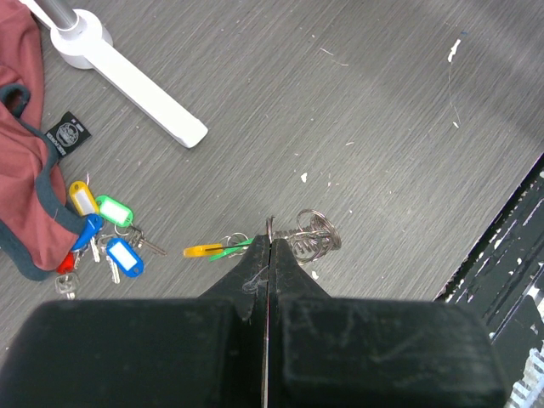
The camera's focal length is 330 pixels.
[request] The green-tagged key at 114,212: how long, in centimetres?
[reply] 4.7 centimetres
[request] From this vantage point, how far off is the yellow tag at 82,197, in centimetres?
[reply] 36.0 centimetres
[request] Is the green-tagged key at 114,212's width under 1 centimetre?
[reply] No
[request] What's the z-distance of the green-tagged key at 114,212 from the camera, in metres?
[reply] 0.359 metres
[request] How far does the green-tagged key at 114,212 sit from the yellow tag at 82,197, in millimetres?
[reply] 39 millimetres
